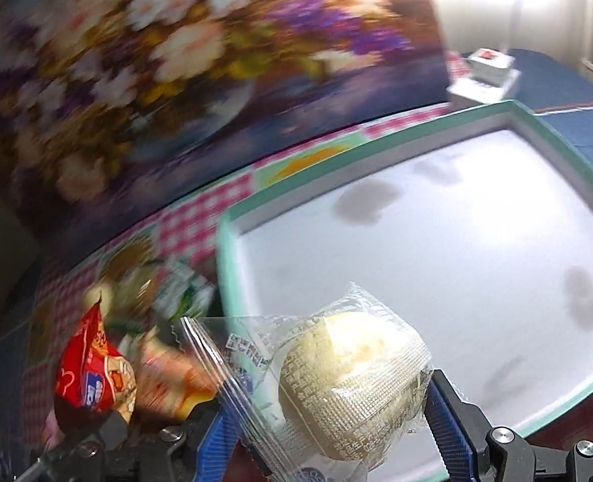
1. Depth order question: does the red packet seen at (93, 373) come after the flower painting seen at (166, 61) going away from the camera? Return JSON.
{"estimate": false}
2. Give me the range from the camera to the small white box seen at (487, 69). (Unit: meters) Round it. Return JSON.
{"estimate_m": 0.23}
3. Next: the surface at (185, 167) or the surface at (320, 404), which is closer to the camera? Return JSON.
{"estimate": "surface at (320, 404)"}
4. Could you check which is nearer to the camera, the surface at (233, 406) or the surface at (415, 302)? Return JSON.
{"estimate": "surface at (233, 406)"}
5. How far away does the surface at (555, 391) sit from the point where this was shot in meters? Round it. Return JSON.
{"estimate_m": 0.12}
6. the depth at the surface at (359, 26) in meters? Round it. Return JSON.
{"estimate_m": 0.24}
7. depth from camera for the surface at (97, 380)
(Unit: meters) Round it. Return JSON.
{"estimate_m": 0.10}
